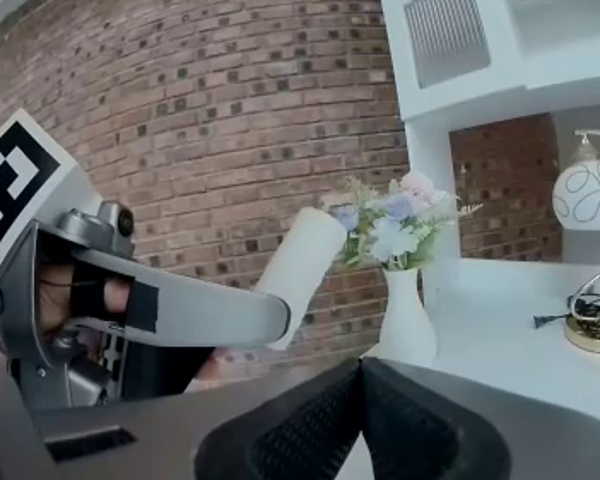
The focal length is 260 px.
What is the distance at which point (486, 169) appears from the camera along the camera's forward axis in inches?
31.51

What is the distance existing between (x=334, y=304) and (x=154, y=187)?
776 mm

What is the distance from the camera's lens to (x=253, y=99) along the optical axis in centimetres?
83.9

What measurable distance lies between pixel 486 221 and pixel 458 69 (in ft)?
2.109

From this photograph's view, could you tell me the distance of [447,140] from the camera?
0.694 meters

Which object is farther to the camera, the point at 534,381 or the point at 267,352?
the point at 267,352

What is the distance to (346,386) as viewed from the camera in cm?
9.3

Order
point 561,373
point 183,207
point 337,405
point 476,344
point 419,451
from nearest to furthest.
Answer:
1. point 419,451
2. point 337,405
3. point 561,373
4. point 476,344
5. point 183,207

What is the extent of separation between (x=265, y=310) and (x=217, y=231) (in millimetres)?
834

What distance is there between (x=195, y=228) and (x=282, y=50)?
695 millimetres

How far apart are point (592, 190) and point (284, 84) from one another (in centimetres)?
90.1

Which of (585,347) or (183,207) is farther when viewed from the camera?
(183,207)

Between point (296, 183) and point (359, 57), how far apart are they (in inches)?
20.16

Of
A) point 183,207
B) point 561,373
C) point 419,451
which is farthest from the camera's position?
point 183,207

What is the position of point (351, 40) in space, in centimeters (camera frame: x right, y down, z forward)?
(15.1, -72.2, 77.8)

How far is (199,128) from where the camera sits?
2.851ft

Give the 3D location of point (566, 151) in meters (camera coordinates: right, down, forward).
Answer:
(1.117, -0.389, 0.702)

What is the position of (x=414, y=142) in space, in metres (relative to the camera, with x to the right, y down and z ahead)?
(0.281, -0.249, 0.582)

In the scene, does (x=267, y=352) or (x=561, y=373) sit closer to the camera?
(x=561, y=373)

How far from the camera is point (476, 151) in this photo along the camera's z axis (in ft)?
2.601

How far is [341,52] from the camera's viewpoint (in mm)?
788

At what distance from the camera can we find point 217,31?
80.9cm

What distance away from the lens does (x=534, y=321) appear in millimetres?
420
